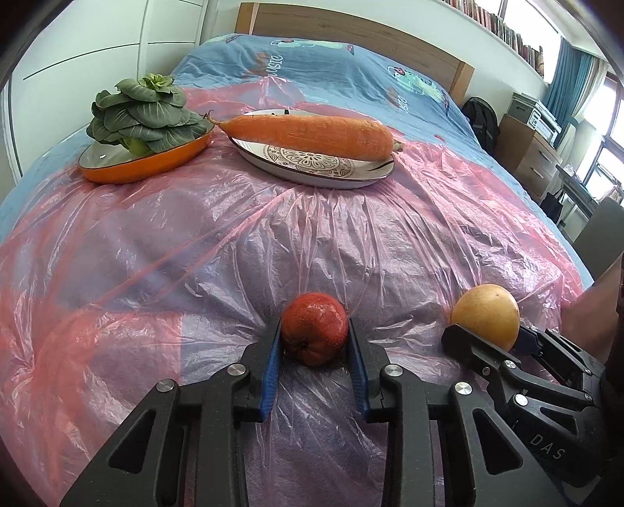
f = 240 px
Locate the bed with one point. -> <332, 70>
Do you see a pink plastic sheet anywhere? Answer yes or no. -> Yes
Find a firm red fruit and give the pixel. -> <314, 328>
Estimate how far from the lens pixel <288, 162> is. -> About 20.3 cm
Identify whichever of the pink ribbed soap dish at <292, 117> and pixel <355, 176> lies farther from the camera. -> I can't see the pink ribbed soap dish here.
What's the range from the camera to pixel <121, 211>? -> About 12.6 cm
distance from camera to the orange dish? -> About 14.9 cm
